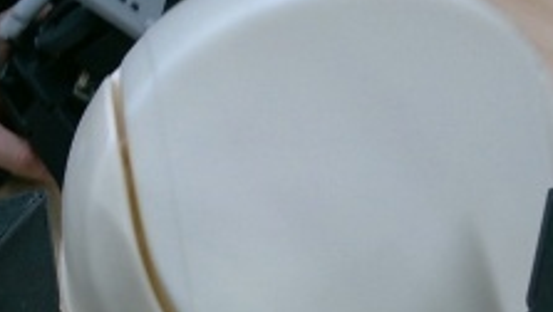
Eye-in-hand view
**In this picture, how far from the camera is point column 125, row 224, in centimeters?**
About 10.4 centimeters.

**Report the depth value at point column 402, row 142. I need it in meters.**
About 0.111 meters.

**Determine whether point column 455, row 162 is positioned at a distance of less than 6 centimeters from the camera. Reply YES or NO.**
NO.

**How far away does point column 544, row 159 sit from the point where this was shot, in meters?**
About 0.122 meters.

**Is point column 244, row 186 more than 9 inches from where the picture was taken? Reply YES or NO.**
NO.

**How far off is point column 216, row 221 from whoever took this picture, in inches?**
About 4.1 inches.

